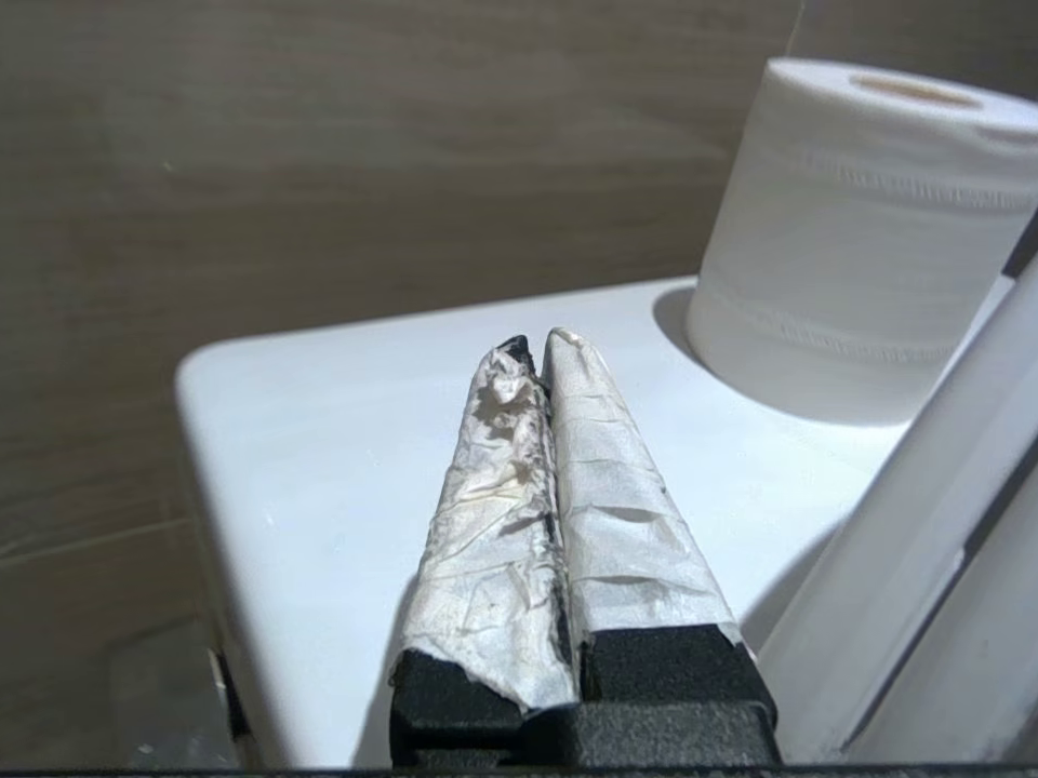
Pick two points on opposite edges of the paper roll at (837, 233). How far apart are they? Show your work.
Physical size: about 8.4 cm
Edge pixels: (725, 198), (992, 282)
Size in the image = sqrt((992 - 725)^2 + (282 - 198)^2) = 280 px
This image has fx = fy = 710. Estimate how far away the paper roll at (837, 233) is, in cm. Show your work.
Depth = focal length * physical size / size in the image = 710 * 8.4 / 280 = 21.3 cm
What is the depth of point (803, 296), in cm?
22.3
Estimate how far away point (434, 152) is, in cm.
32.5
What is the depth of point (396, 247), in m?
0.345
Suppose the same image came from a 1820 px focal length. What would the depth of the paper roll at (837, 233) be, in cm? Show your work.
Depth = focal length * physical size / size in the image = 1820 * 8.4 / 280 = 54.6 cm
